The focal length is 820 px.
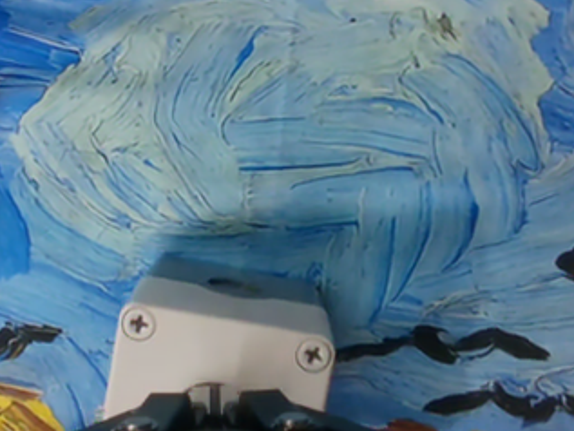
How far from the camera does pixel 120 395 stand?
10.89 inches

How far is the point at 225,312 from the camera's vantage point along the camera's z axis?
28.3 cm

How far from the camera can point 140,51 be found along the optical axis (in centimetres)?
33.8

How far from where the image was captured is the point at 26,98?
340mm

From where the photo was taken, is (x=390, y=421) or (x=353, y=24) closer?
(x=353, y=24)

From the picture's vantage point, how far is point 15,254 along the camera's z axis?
13.80 inches

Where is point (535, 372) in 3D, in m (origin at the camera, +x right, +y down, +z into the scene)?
(0.106, 0.067, 0.366)

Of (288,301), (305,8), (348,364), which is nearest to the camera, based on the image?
(288,301)

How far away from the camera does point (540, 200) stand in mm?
353

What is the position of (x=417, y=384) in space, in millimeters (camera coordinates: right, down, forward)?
(56, 73, 365)

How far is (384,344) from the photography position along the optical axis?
1.187ft

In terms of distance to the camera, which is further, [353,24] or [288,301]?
[353,24]

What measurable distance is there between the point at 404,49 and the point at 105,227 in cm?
14.8

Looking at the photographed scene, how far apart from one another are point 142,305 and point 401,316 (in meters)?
0.132

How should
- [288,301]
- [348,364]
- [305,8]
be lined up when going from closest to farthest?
1. [288,301]
2. [305,8]
3. [348,364]

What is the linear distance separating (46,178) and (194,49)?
85 millimetres

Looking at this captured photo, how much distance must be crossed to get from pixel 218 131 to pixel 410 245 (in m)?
0.096

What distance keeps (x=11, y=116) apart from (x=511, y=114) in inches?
8.33

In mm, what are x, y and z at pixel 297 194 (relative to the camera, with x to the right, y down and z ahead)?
(5, -9, 350)

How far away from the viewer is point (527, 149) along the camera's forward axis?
351 mm

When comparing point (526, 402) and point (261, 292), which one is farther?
point (526, 402)

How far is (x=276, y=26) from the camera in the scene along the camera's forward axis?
0.340 metres

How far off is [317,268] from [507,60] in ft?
0.388
